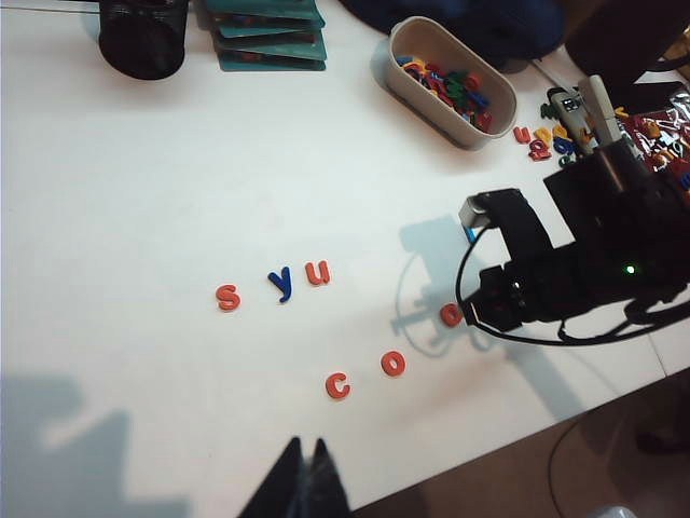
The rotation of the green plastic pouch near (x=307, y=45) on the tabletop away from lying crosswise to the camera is 15 degrees.
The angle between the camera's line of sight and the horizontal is 61 degrees.
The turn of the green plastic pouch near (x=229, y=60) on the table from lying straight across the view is 17 degrees.
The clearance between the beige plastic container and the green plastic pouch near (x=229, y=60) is 0.07 meters.
